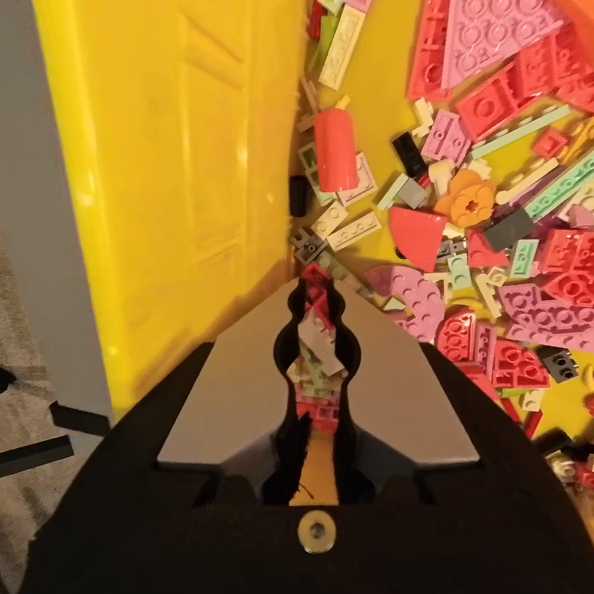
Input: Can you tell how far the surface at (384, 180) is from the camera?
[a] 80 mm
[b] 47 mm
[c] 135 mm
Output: c
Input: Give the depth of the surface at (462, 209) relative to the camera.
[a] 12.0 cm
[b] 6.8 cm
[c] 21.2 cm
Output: a
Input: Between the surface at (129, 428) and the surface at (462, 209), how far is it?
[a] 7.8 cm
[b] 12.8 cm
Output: b
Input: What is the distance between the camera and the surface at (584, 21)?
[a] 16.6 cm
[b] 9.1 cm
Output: b
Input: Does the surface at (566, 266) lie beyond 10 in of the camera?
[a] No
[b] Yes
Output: a
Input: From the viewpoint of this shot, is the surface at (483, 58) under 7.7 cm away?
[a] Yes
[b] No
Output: b
